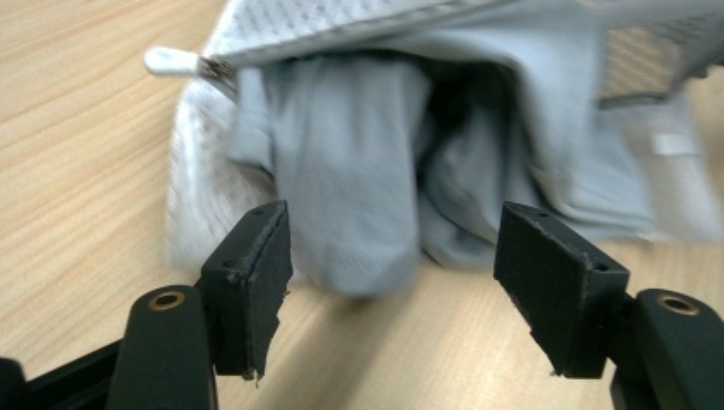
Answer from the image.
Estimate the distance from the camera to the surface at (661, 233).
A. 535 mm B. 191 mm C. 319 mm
B
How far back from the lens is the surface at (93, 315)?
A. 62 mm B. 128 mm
B
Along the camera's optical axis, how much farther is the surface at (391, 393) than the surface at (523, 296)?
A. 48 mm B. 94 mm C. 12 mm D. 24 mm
A
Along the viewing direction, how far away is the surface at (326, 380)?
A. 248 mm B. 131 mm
B
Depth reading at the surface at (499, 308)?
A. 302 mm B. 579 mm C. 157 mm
C
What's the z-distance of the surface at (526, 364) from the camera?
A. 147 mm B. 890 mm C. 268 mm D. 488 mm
A
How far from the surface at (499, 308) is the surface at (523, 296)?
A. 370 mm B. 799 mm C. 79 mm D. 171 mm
C
